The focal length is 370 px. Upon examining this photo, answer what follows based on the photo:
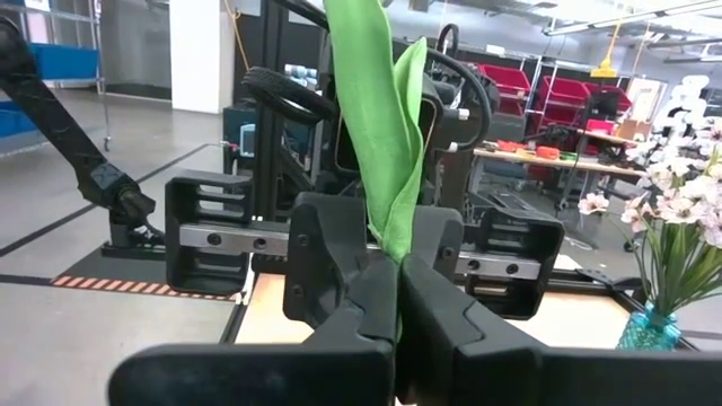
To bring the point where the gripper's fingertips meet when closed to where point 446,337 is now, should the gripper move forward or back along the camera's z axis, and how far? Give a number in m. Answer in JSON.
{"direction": "back", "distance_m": 0.046}

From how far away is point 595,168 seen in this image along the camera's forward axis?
10.334 ft

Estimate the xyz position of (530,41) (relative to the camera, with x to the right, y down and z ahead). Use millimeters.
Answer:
(2080, -2030, 4480)

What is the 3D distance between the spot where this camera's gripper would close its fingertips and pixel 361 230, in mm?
43

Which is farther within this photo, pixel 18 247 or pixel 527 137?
pixel 527 137

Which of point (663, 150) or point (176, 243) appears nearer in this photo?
point (176, 243)

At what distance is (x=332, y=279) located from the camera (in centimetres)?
15.0

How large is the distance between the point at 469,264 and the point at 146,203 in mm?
646

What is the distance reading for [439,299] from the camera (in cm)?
7.5

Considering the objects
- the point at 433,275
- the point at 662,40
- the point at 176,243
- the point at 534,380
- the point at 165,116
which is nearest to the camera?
the point at 534,380

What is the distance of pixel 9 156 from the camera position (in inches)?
132.25

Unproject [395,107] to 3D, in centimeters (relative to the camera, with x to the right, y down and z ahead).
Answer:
(1.0, -2.9, 11.0)

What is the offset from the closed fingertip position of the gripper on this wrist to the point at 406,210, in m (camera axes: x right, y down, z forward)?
(0.003, -0.017, 0.001)

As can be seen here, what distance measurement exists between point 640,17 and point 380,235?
5.700m

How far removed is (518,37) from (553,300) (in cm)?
465.6

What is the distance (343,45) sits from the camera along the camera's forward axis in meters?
0.109

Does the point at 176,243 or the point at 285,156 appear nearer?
the point at 176,243

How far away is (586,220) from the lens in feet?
13.105

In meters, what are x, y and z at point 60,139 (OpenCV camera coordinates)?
(-0.534, -0.116, 0.637)

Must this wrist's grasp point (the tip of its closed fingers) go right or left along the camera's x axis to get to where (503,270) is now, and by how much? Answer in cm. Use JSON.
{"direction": "right", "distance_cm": 5.8}

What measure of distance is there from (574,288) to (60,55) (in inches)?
166.88

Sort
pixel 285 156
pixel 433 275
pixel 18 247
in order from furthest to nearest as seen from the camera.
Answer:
pixel 18 247
pixel 285 156
pixel 433 275

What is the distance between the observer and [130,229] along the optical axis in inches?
25.15

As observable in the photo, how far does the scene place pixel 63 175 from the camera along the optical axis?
317.8 centimetres

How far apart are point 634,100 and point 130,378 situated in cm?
555.7

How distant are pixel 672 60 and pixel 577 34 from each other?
1128 mm

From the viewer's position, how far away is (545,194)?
4426 millimetres
